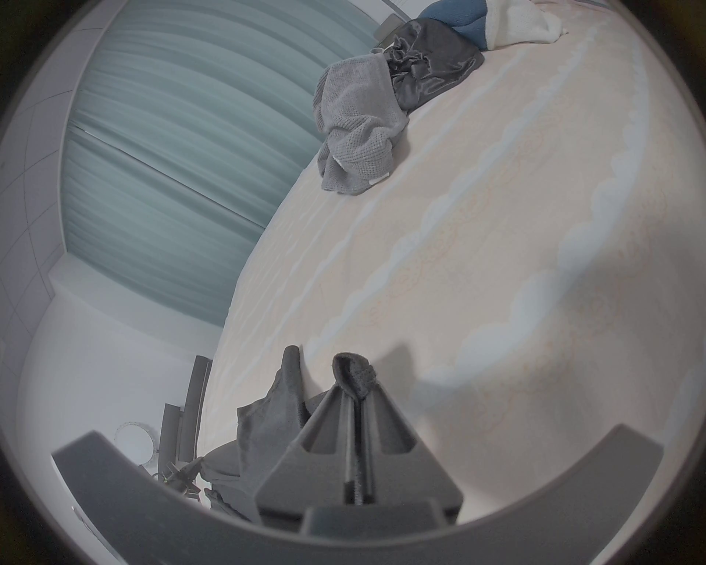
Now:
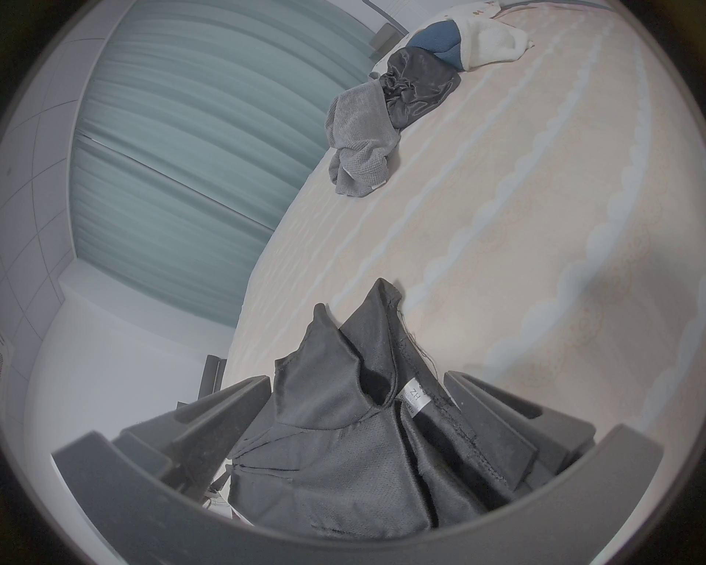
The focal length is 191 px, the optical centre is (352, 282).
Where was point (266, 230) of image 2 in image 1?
[257, 229]
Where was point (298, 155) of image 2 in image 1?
[293, 150]
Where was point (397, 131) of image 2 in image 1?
[405, 113]
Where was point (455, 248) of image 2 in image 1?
[527, 313]
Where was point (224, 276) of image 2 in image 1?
[214, 275]
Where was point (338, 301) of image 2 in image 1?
[314, 349]
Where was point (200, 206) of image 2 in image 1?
[189, 202]
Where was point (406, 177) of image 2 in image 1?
[421, 168]
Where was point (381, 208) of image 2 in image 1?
[382, 213]
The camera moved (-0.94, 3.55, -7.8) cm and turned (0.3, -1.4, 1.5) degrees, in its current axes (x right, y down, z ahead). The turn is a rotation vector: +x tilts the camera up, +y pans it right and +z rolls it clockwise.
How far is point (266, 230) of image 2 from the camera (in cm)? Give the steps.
In image 1: (257, 229)
Lens distortion: too large to triangulate
Estimated depth ~ 148.9 cm
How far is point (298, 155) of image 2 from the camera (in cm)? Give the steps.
In image 1: (293, 150)
Lens distortion: too large to triangulate
Estimated depth ~ 114.5 cm
